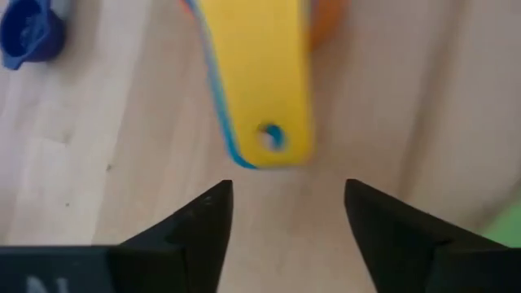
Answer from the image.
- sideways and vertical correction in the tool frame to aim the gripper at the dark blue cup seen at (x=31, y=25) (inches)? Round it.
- The in-plane displacement from the gripper axis to the dark blue cup seen at (x=31, y=25) amounts to 8in left and 3in up.
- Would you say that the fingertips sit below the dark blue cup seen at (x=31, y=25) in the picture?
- Yes.
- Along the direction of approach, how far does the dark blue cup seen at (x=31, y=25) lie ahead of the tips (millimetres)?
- The dark blue cup seen at (x=31, y=25) is 136mm ahead.
